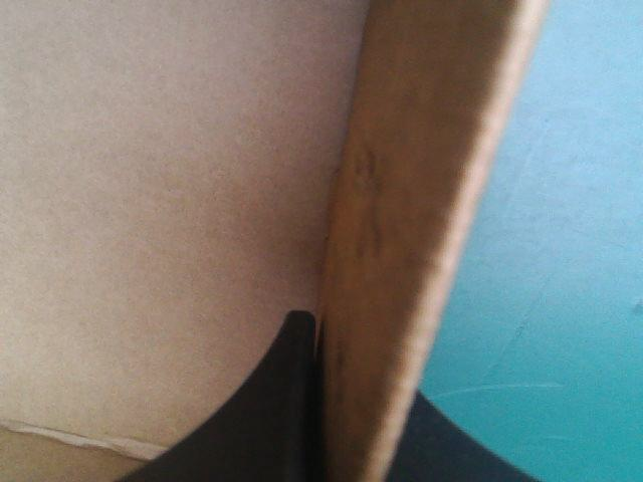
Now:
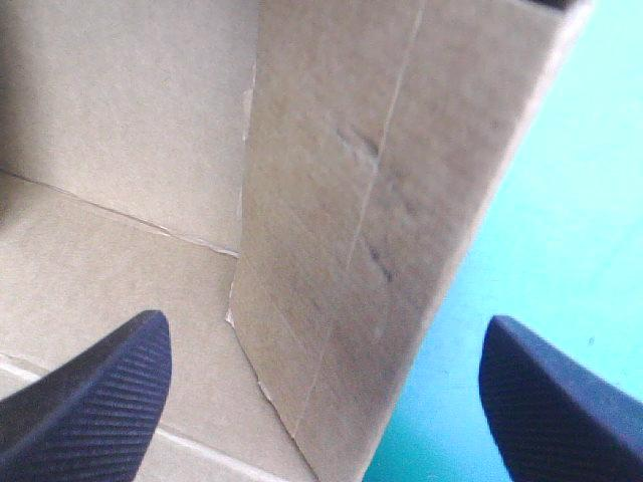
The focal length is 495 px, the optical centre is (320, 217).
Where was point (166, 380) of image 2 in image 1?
on the gripper
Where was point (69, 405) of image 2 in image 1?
on the gripper
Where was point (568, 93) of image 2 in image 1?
out of view
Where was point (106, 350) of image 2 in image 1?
on the gripper
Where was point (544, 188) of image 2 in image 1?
[578, 80]
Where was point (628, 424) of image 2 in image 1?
on the gripper
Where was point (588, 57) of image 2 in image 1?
out of view
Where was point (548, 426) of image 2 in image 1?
on the gripper
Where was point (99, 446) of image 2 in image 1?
on the gripper
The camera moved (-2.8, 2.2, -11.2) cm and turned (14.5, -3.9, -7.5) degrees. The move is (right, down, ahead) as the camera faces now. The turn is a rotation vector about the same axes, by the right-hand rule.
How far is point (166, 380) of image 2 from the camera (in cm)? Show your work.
Match in image 1: it moves with the camera, so can't triangulate
Estimated depth ≈ 12.0 cm
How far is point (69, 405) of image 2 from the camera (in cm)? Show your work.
Match in image 1: it moves with the camera, so can't triangulate
Estimated depth ≈ 7.8 cm
